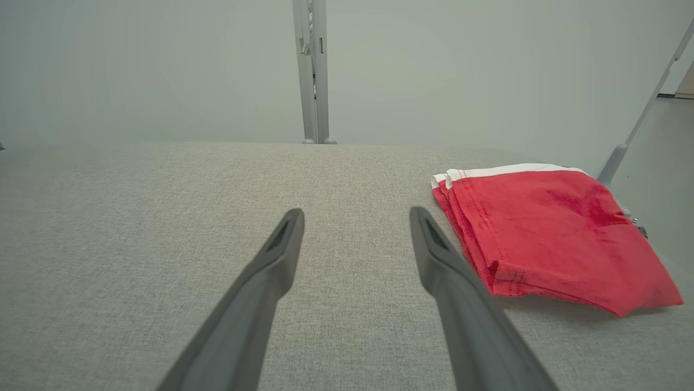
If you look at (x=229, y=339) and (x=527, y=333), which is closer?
(x=229, y=339)

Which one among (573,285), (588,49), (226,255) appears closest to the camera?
(573,285)

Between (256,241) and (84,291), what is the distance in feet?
0.46

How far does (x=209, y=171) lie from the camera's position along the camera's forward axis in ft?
1.15

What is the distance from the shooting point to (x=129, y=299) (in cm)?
20.0

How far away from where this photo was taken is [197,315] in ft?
0.63

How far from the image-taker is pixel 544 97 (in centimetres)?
64.0

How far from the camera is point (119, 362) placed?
0.16 metres

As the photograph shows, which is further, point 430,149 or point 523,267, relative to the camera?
point 430,149

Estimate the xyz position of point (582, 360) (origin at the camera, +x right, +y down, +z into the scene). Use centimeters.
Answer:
(15.9, 10.9, 17.1)

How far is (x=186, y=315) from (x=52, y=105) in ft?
2.93

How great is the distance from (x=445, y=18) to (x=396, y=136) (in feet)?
0.92

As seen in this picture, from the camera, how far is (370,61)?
0.61 meters

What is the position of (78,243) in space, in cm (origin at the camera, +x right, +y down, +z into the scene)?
(-26.1, 4.4, 24.8)

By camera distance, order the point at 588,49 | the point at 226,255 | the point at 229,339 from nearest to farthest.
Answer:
the point at 229,339 < the point at 226,255 < the point at 588,49

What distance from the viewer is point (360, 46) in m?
0.60

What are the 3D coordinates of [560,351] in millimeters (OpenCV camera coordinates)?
(146, 105, 176)

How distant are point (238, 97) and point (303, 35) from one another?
0.722 feet

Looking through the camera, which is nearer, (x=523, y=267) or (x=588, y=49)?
(x=523, y=267)

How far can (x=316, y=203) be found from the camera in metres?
0.29

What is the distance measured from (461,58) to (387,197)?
0.48 metres

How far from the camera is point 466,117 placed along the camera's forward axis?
2.207ft

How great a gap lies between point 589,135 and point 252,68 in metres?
0.88
